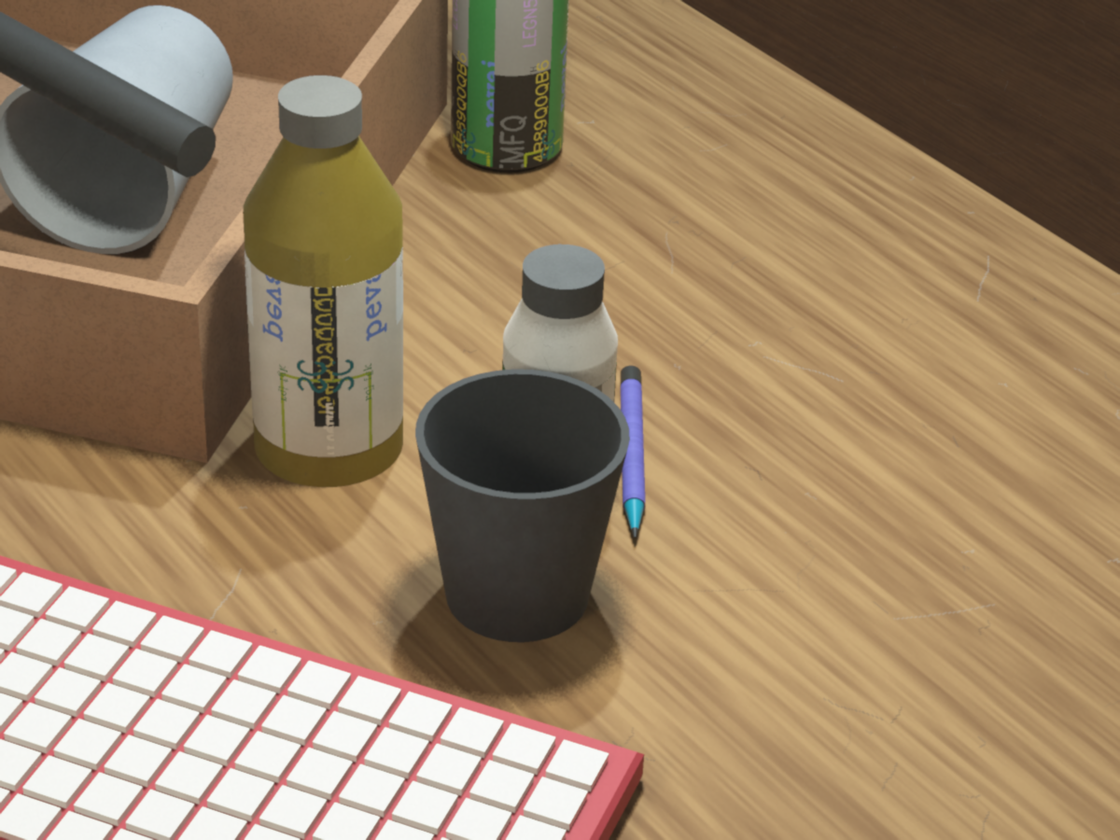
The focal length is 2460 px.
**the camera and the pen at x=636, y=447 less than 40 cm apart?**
No.

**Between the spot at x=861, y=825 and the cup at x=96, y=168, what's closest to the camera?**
spot at x=861, y=825

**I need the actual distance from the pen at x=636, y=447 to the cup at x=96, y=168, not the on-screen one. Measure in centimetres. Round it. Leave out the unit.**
30

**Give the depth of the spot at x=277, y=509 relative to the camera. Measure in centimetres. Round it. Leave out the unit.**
94

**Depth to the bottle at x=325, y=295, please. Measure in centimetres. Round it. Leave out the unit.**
90

